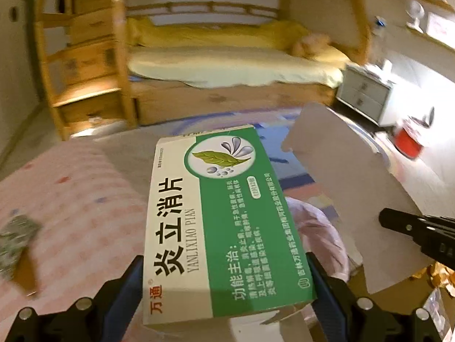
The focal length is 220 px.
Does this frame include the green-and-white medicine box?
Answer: Yes
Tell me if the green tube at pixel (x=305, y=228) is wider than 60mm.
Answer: I don't see any green tube in this image.
